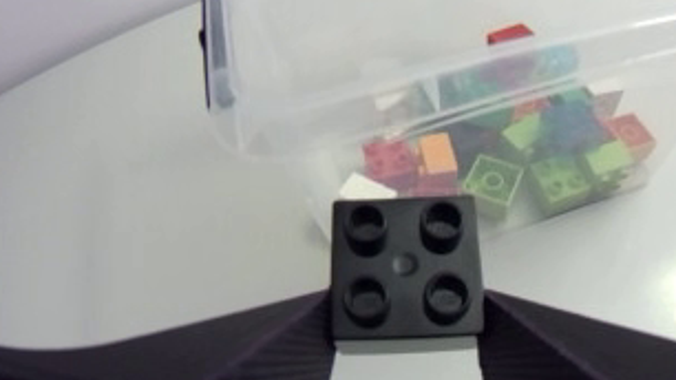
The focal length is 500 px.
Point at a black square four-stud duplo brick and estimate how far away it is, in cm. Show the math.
Position in the image: (409, 292)
Opposite edges: (333, 269), (481, 266)
Apparent size = √((481 − 333)² + (269 − 266)²) = 148 px
Actual size ≈ 3.1 cm
Distance = focal length × actual size ÷ apparent size = 500 × 3.1 ÷ 148 = 10.5 cm
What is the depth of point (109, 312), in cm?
29.4
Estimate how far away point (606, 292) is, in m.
0.29
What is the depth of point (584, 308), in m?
0.28
